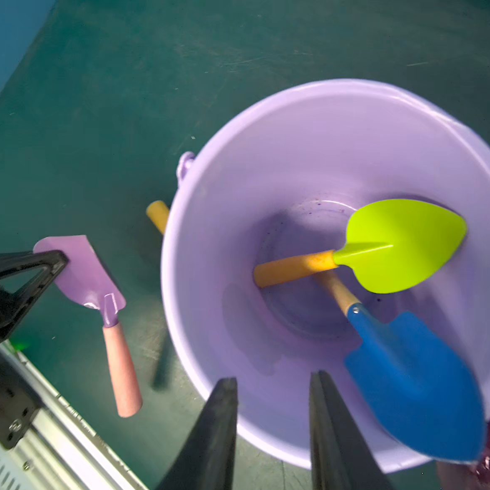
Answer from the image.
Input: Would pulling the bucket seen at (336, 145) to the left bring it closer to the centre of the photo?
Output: yes
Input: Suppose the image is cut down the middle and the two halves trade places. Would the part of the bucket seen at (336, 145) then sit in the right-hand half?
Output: no
